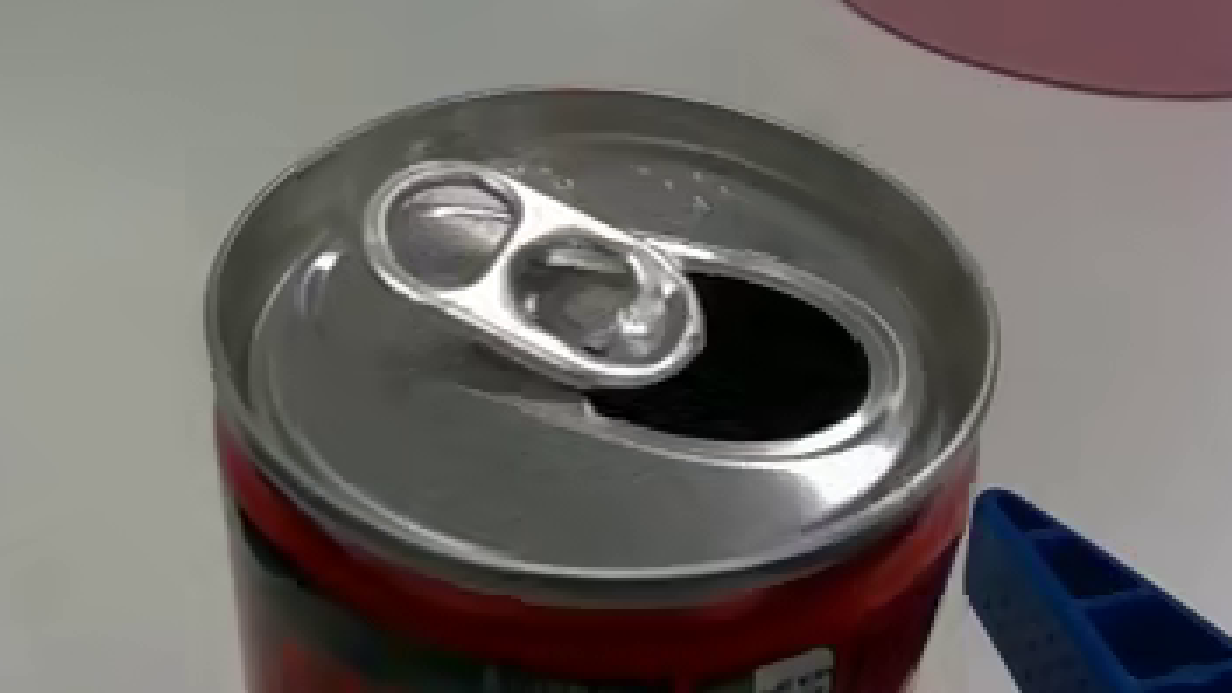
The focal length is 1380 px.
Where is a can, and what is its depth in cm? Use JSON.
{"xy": [593, 673], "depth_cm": 7.6}
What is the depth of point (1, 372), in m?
0.244
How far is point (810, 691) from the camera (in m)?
0.079
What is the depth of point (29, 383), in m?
0.241
